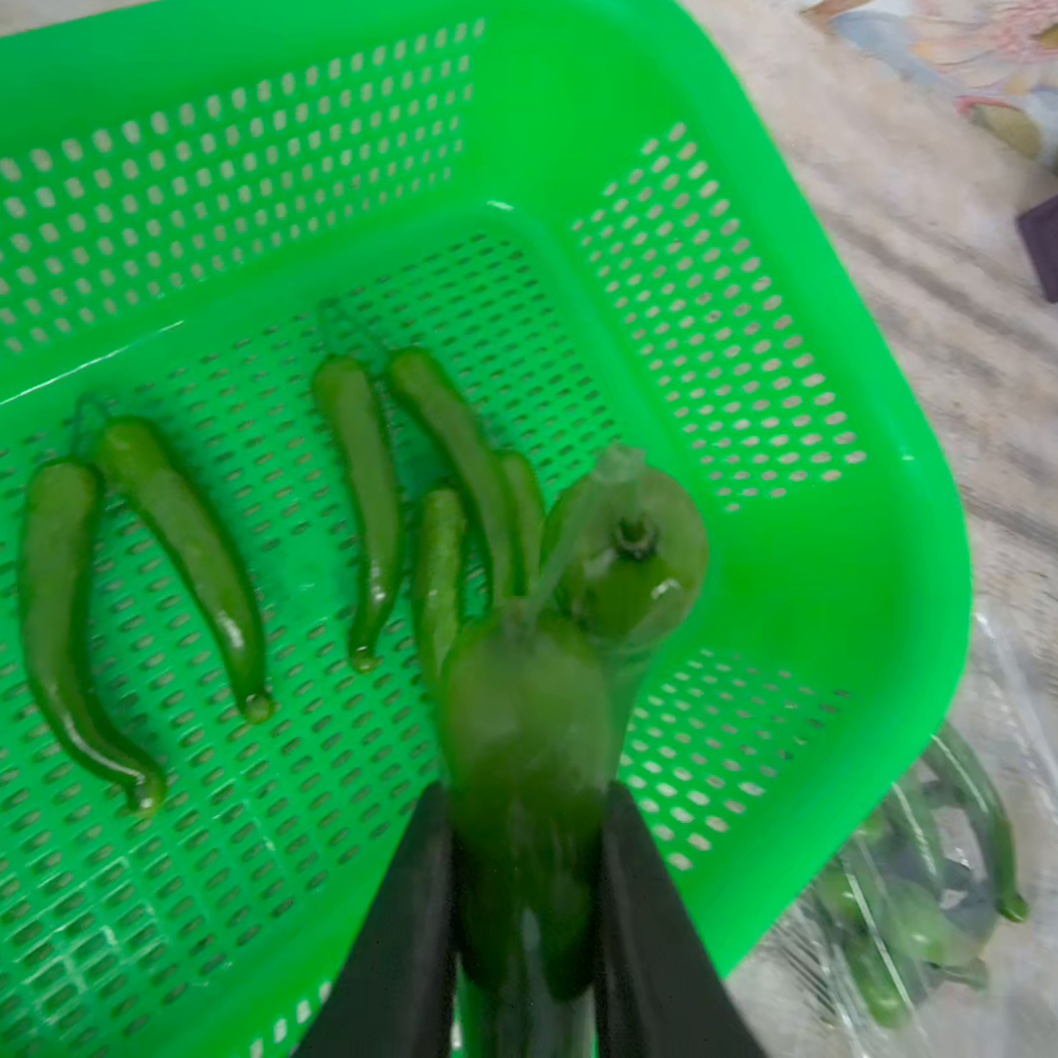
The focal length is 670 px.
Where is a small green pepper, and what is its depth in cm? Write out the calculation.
Location: (64, 491)
Edges: (40, 469), (108, 782)
Span in the image = sqrt((108 - 40)**2 + (782 - 469)**2) = 320 px
Real span ~ 8.9 cm
Depth = focal length * real span / span in the image = 670 * 8.9 / 320 = 18.6 cm
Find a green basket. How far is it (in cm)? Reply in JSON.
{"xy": [449, 133], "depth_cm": 24.7}
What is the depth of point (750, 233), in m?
0.228
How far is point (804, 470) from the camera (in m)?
0.248
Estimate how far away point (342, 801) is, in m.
0.228
